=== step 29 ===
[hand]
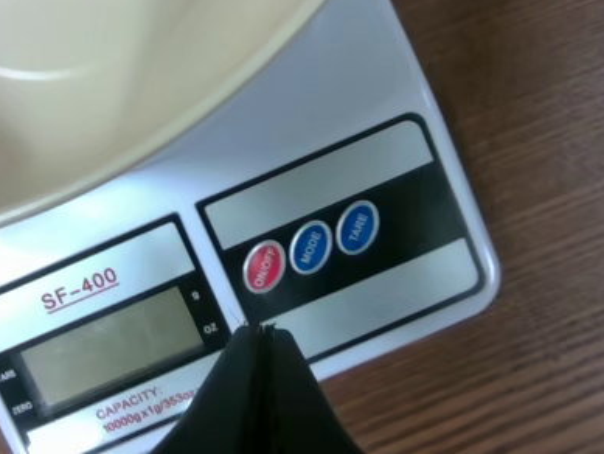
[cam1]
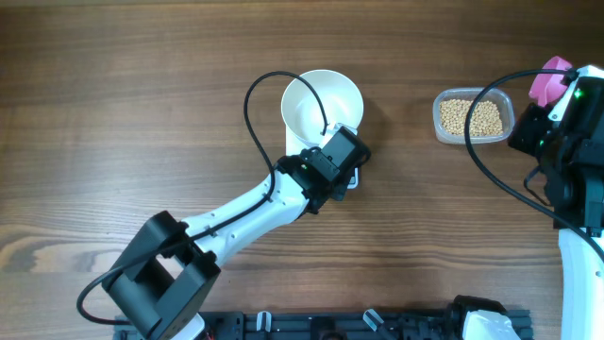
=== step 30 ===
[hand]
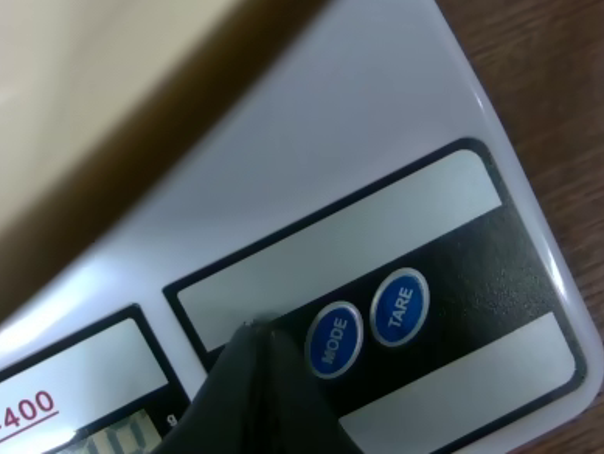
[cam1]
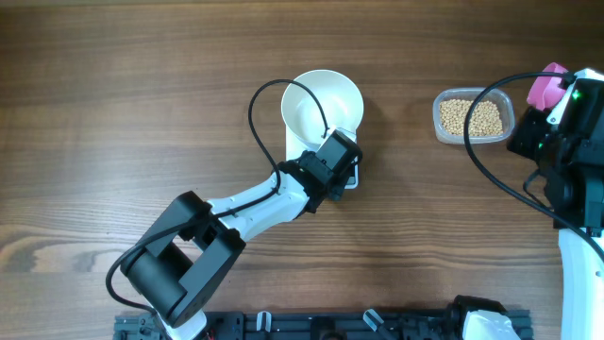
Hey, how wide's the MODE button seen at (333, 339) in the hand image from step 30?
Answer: 1.1 cm.
